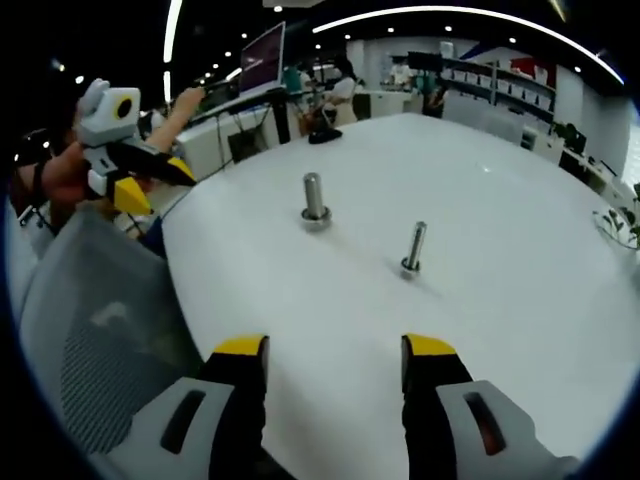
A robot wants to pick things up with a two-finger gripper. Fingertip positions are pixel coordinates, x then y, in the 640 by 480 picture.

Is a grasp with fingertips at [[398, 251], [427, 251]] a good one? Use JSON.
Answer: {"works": true}

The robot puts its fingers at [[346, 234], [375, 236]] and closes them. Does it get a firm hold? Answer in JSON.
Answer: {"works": false, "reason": "misses"}

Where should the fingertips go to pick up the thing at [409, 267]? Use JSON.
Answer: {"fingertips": [[391, 248], [436, 258]]}

